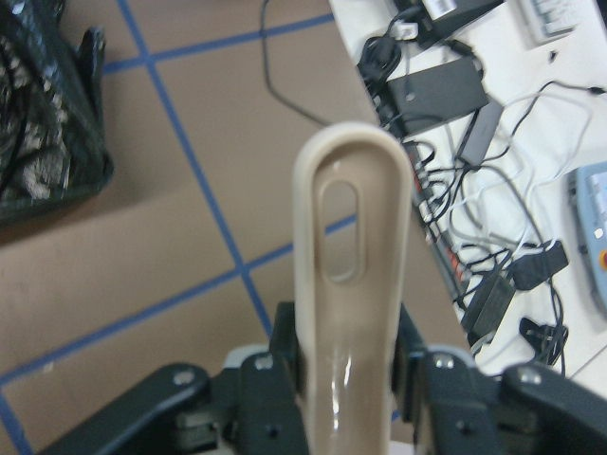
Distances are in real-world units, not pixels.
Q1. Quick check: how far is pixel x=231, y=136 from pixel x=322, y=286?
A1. roughly 14.3 in

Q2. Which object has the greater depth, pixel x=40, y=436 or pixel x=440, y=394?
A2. My answer is pixel x=40, y=436.

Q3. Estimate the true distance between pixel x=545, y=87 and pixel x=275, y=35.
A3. Around 21.6 in.

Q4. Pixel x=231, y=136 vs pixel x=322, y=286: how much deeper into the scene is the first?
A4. 13.1 in.

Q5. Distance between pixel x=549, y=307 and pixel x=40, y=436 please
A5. Just about 28.9 in.

